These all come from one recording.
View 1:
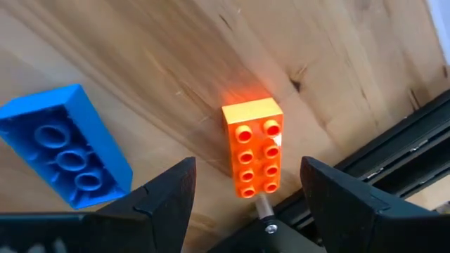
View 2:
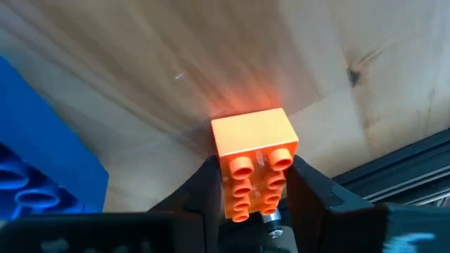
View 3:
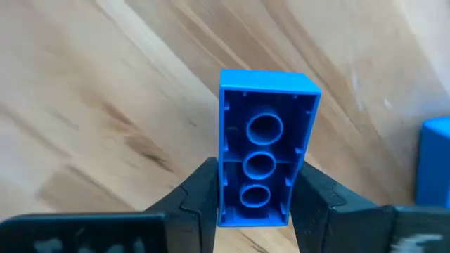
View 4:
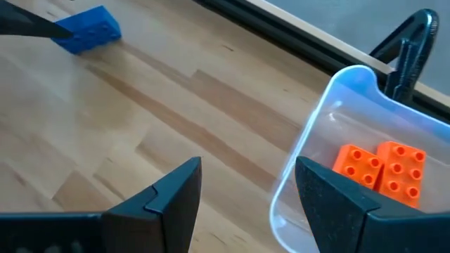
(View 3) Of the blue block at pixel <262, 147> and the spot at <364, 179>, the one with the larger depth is the spot at <364, 179>.
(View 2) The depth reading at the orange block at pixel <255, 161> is 4 inches.
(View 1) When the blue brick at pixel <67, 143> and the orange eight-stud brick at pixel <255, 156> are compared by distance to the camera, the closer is the blue brick.
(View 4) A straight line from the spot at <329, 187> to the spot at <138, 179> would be 8 inches long.
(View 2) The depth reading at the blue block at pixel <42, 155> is 3 inches.
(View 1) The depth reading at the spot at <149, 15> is 4 inches.
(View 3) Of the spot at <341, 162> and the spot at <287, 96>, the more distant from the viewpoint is the spot at <341, 162>.
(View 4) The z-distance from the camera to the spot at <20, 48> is 11 inches.
